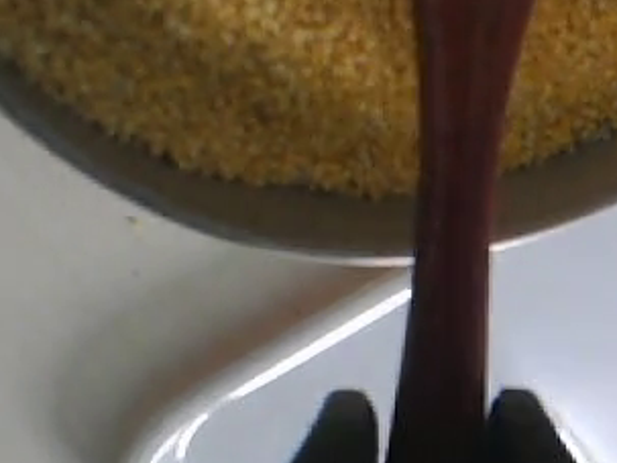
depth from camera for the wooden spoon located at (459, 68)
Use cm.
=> It's 10.5cm away.
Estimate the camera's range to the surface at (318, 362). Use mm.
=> It's about 250mm away.
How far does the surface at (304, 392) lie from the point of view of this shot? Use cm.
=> Approximately 25.4cm.
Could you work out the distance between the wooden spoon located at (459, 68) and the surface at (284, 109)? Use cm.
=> Close to 2.9cm.
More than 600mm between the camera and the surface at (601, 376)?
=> nope
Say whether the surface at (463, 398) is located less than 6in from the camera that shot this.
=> yep
